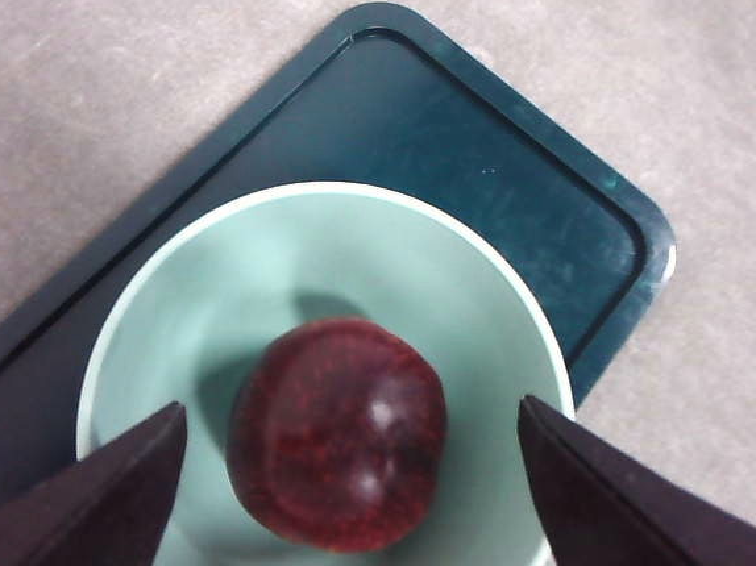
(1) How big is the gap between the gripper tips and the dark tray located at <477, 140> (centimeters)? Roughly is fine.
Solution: 15 cm
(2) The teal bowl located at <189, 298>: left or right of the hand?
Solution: Left
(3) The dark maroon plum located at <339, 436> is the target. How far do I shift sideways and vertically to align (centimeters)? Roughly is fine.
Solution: Left by 1 cm / down by 2 cm
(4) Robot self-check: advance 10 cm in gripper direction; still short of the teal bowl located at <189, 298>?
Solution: No
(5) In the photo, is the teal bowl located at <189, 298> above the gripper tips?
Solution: Yes
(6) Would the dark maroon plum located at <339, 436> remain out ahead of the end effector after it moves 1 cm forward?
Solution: Yes
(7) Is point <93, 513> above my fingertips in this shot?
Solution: No
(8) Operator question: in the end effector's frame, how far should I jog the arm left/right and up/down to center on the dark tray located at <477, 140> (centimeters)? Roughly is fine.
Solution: Right by 5 cm / up by 4 cm
